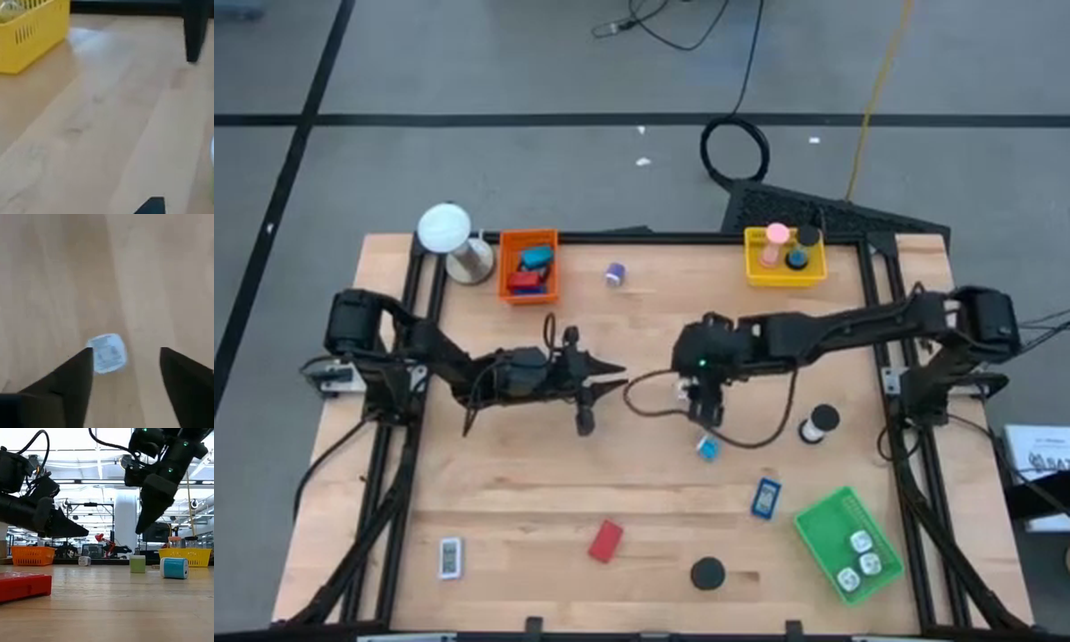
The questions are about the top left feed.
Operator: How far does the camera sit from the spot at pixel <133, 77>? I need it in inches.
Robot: 15.0 inches, roughly.
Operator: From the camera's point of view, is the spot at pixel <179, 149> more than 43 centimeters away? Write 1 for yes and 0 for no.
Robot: 0
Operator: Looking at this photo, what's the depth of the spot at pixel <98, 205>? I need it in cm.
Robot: Approximately 22.5 centimeters.
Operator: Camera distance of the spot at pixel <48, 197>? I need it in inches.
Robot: The camera is 9.4 inches from the spot at pixel <48, 197>.
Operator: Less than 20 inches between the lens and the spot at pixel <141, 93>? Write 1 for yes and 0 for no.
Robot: 1
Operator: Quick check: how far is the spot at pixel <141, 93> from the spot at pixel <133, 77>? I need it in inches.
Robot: I'd say 1.5 inches.
